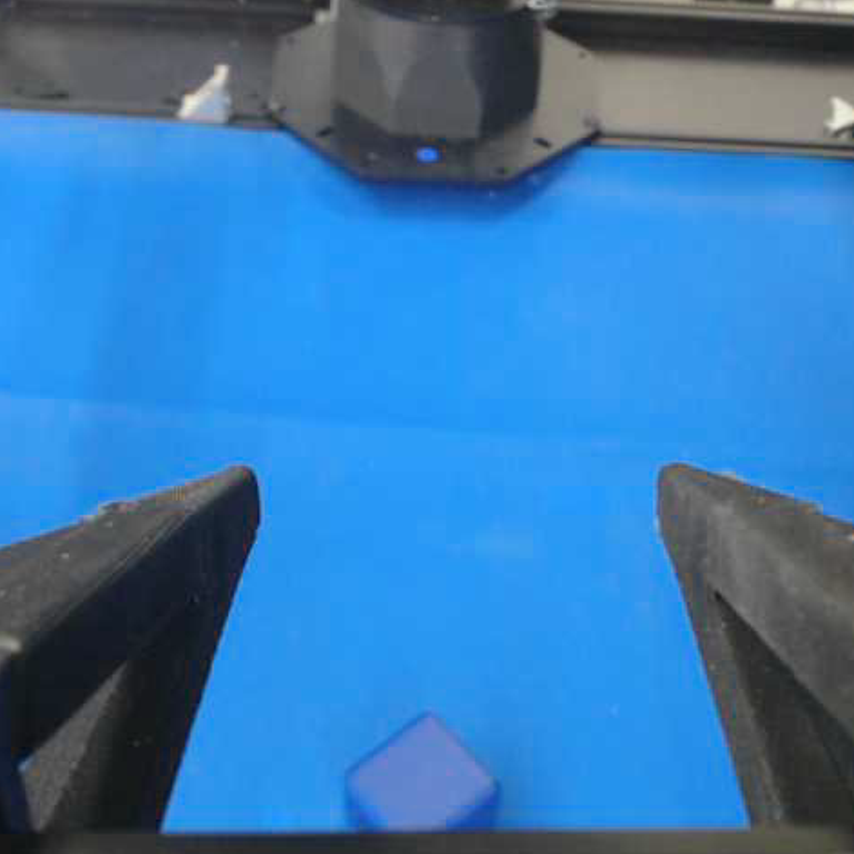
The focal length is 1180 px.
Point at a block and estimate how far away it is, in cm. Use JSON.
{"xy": [421, 780], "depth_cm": 39.2}
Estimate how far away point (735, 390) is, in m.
0.58
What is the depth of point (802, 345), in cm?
60.8
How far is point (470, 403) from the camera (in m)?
0.57
